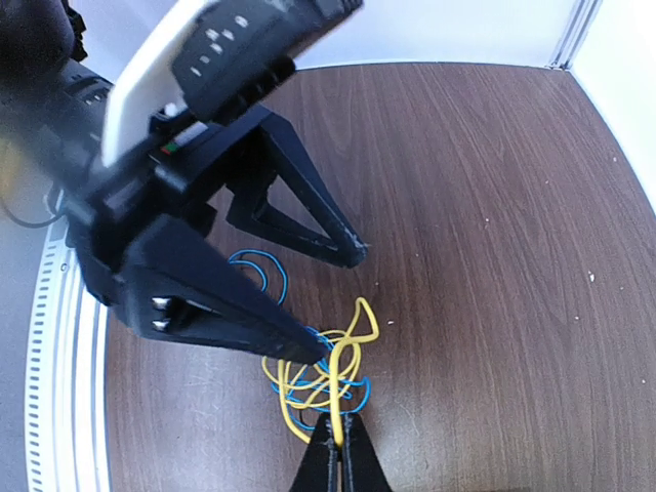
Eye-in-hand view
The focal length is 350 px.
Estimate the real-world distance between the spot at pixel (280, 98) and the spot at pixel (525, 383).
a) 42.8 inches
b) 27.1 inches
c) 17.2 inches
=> c
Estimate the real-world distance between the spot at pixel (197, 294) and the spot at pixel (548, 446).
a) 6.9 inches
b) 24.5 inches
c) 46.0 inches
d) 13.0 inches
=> d
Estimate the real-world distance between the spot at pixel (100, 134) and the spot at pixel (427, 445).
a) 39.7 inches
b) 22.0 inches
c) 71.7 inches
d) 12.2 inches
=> d
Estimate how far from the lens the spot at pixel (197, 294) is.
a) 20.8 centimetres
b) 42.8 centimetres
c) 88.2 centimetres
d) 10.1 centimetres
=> d
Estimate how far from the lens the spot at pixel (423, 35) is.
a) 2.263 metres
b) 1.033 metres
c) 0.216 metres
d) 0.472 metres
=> d
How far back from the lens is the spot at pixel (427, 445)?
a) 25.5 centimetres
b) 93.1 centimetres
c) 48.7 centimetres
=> a
